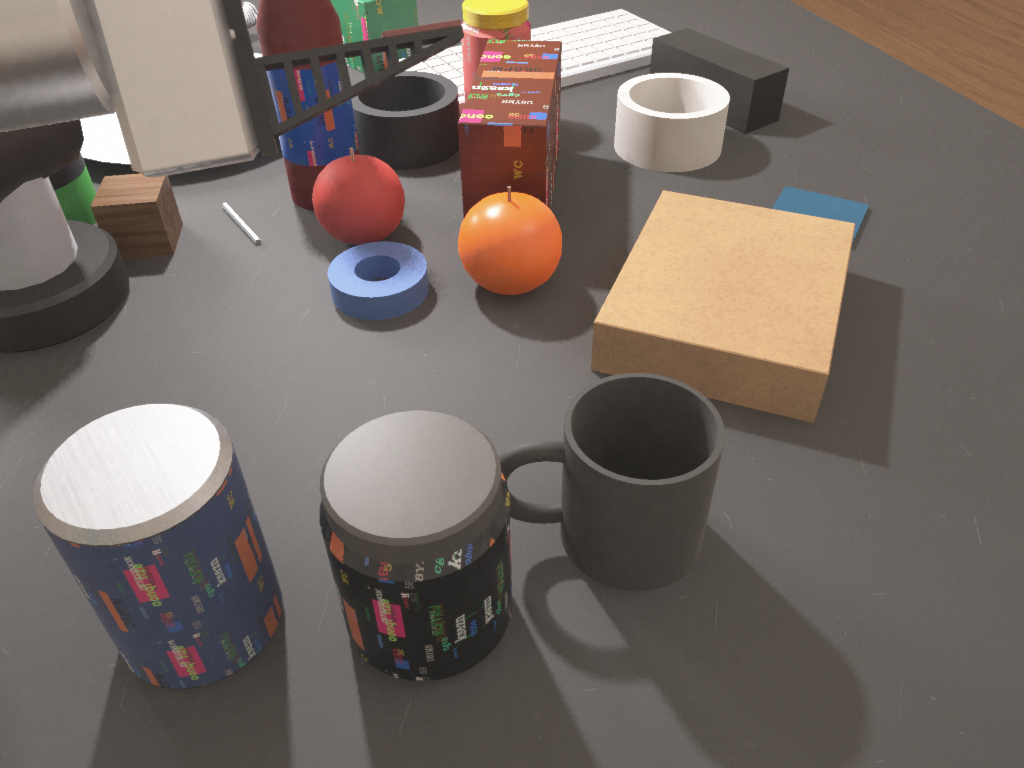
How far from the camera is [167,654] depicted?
0.352 meters

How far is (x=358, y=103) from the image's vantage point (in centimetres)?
72.3

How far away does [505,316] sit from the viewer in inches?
22.65

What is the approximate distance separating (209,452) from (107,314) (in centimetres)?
29.9

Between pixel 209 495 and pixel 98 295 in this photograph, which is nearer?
pixel 209 495

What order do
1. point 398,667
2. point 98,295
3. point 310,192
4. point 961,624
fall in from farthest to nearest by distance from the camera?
point 310,192 > point 98,295 > point 961,624 > point 398,667

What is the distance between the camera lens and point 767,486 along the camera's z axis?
1.504ft

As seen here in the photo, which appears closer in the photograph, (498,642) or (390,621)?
(390,621)

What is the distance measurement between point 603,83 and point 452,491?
2.142 ft

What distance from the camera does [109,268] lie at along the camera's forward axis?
0.570 m

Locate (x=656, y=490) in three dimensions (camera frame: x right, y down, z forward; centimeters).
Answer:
(6.2, 4.5, 36.1)

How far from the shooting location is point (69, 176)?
64.0 centimetres

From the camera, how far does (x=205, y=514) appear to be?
1.046 ft

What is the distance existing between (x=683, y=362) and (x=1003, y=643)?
0.699ft

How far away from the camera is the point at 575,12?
3.373ft

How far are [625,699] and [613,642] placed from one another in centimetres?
2.8

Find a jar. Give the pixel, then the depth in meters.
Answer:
(419, 543), 0.312 meters

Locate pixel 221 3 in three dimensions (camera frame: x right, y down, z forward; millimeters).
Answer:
(-105, -138, 306)
